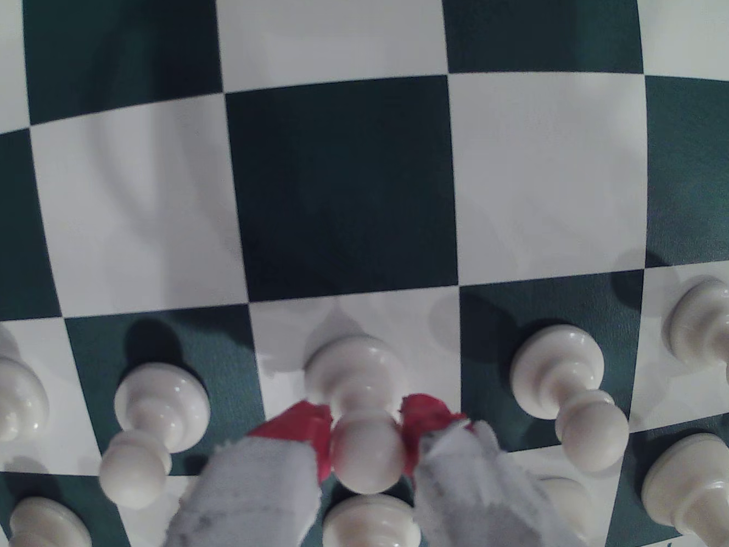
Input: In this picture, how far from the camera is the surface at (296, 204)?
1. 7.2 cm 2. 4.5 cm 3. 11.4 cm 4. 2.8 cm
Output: 3
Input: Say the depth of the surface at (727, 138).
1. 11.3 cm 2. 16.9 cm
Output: 1
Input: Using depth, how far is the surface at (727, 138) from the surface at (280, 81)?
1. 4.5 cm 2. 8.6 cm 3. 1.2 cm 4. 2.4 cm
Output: 2
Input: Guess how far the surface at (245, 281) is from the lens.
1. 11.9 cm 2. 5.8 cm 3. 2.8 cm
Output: 1
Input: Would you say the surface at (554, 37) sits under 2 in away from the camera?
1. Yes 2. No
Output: 2
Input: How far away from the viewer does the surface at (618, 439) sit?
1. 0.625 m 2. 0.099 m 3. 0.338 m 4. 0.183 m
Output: 2
